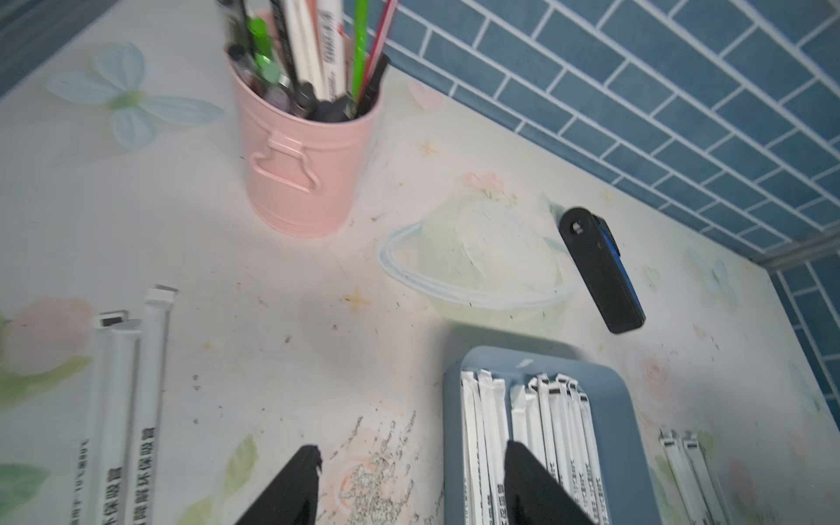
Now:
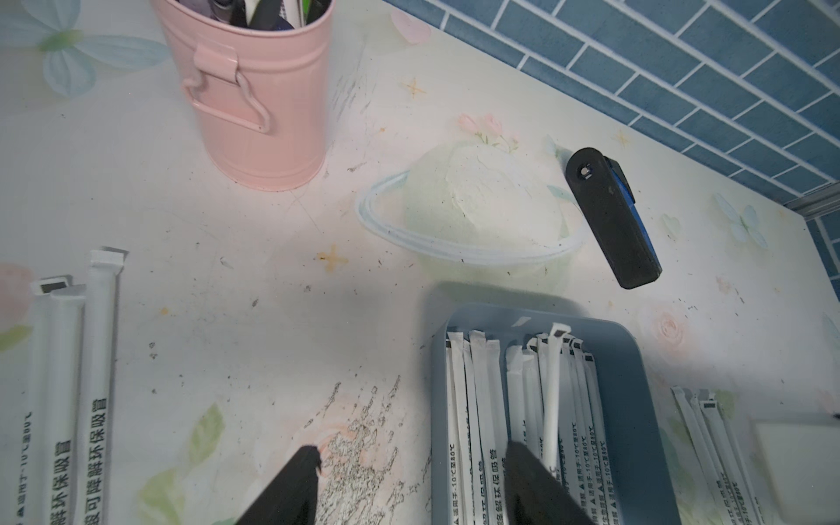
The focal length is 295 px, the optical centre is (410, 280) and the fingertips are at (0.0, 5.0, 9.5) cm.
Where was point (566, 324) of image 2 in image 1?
[564, 367]
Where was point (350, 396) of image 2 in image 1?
[371, 429]
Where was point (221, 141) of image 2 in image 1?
[268, 195]
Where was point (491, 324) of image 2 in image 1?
[498, 365]
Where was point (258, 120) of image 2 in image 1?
[310, 185]
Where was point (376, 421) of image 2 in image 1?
[394, 454]
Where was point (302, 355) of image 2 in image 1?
[328, 390]
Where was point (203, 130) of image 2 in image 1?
[250, 183]
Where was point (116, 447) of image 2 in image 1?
[160, 474]
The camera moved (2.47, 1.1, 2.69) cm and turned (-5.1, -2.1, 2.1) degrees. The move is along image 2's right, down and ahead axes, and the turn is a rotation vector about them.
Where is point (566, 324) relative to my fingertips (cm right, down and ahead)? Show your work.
Match in image 1: (564, 367)
Lens distortion: small
Corrected for the turn = (564, 367) rotated by (5.1, 2.1, -2.1) degrees = (577, 335)
Shift in x = 577 − 566 = 11 px
Pixels from centre = 577 − 410 = 167 px
Depth = (focal length × move right − pixels from centre × move ahead) / shift = (295 × 2.47 − 167 × 2.69) / 11 = (728.65 − 449.23) / 11 = 279.42 / 11 = 25.4 cm
Right of the camera ≈ 13.4 cm
Down from the camera ≈ 3.6 cm
Offset = (right, down, depth) − fingertips = (13.4, 3.6, 25.4) − (0.0, 5.0, 9.5) = (13.4, -1.4, 15.9) cm
Between the fingers? no
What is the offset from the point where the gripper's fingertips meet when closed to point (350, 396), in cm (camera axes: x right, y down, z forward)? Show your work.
Match in image 1: (371, 429)
Lens distortion: small
Corrected for the turn = (371, 429) rotated by (5.1, 2.1, -2.1) degrees = (388, 398)
Shift in x = 388 − 350 = 38 px
Pixels from centre = 388 − 410 = -22 px
Depth = (focal length × move right − pixels from centre × move ahead) / shift = (295 × 2.47 − (-22) × 2.69) / 38 = (728.65 − (-59.18)) / 38 = 787.83 / 38 = 20.7 cm
Right of the camera ≈ -4.2 cm
Down from the camera ≈ 7.6 cm
Offset = (right, down, depth) − fingertips = (-4.2, 7.6, 20.7) − (0.0, 5.0, 9.5) = (-4.2, 2.6, 11.2) cm
Between the fingers? no
